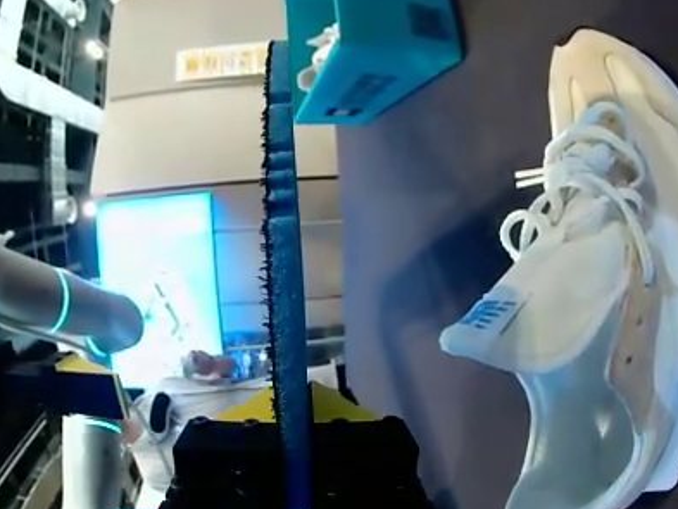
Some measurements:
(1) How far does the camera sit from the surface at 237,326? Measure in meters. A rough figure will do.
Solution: Looks like 1.97 m.
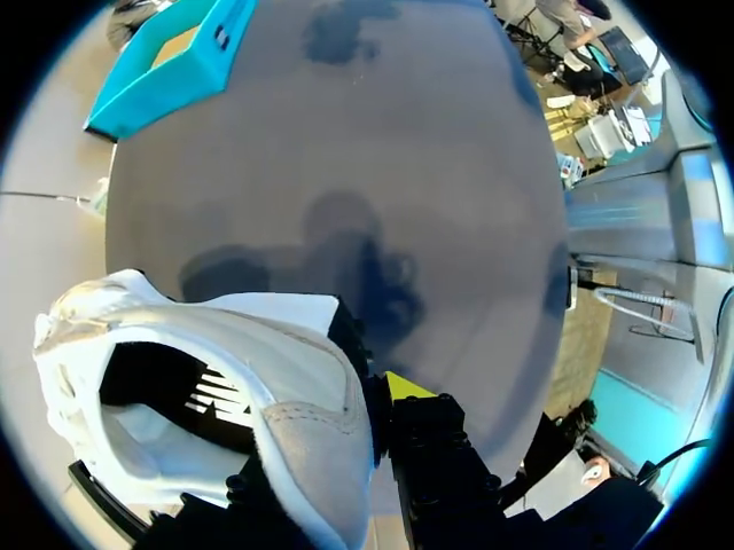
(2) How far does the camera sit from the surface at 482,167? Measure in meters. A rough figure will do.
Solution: Looks like 0.33 m.
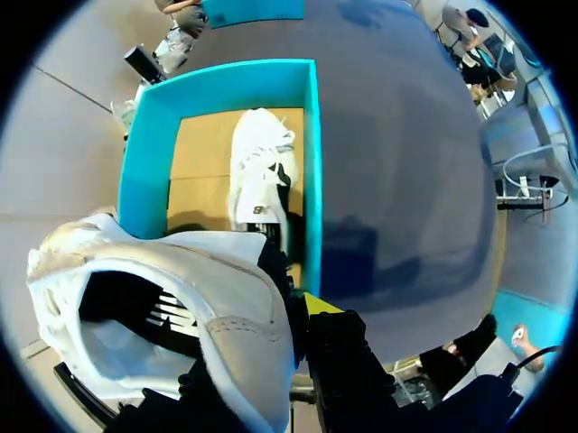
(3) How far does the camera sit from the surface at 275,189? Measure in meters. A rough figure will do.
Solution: Looks like 0.25 m.
